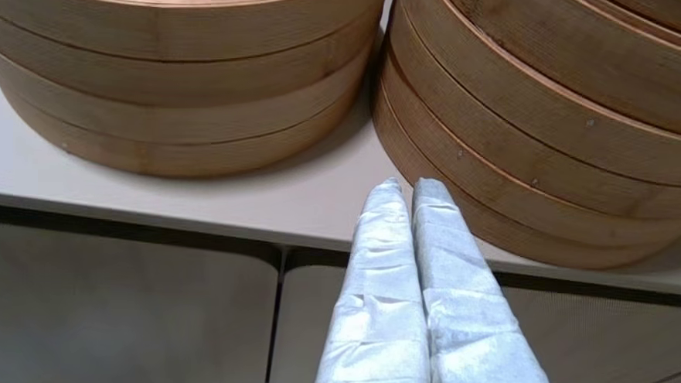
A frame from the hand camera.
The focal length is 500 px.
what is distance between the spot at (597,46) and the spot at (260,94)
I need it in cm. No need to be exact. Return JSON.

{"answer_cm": 16}

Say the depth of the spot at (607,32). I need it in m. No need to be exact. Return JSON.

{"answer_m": 0.19}

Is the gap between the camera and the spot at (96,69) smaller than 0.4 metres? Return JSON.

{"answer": true}

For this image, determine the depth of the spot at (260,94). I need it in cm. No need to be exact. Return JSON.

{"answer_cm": 26}

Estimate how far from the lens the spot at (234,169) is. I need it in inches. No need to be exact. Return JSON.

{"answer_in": 12}

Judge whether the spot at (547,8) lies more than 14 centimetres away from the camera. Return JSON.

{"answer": true}

